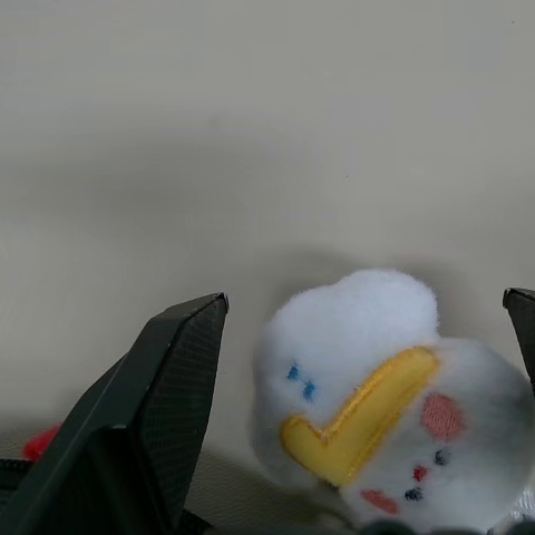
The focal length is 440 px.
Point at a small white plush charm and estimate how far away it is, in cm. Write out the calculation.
Position in the image: (386, 418)
Edge pixels: (262, 333), (527, 480)
Span in pixels = √((527 − 262)² + (480 − 333)²) = 303 px
Real span ≈ 6.3 cm
Distance = focal length × real span ÷ span in pixels = 440 × 6.3 ÷ 303 = 9.1 cm
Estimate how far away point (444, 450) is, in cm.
8.4
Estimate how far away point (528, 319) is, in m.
0.10
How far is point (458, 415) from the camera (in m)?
0.09
